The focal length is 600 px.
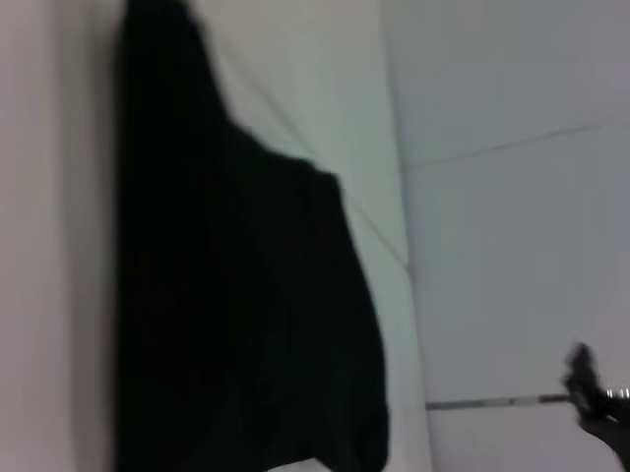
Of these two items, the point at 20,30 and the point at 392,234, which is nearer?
the point at 20,30

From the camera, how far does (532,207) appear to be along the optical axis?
90.5 centimetres

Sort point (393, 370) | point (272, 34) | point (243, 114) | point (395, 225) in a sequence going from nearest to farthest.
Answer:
point (243, 114) < point (272, 34) < point (393, 370) < point (395, 225)

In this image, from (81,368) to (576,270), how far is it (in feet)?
2.543

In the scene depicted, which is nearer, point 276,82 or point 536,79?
point 276,82

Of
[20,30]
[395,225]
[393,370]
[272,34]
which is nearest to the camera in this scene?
[20,30]

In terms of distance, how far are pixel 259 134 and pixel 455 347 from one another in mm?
562

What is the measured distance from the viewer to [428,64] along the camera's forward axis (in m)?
1.052

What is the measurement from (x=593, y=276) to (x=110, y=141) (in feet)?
2.466

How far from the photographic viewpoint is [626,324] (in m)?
0.809

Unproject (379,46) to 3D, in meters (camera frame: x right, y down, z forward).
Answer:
(0.121, -0.331, 1.030)

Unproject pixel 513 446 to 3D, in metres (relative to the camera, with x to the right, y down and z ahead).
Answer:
(0.278, 0.282, 0.822)

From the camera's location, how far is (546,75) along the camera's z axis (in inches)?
37.57

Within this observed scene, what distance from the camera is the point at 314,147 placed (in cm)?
58.0

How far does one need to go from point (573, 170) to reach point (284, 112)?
55.9 centimetres

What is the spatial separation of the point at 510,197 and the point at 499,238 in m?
0.068

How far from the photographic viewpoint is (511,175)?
933mm

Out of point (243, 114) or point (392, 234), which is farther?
point (392, 234)

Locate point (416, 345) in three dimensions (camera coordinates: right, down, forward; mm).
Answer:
(163, 159, 901)

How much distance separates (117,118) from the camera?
0.288m

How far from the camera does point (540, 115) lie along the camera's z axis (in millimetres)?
939

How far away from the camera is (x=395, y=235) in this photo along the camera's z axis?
884mm

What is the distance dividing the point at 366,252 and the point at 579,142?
1.385ft
